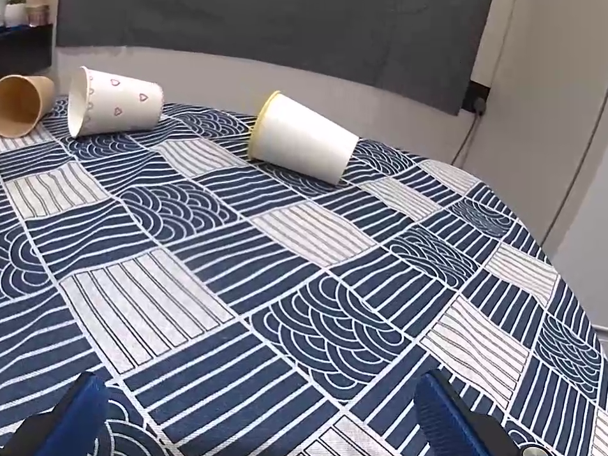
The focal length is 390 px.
how big is the white cup at (293,136) lengthwise
In centimeters, please. Round it.
Maybe 9 centimeters.
Please report the distance between the lens and the white cup at (293,136). In centimeters, please. Round it.
It's about 34 centimeters away.
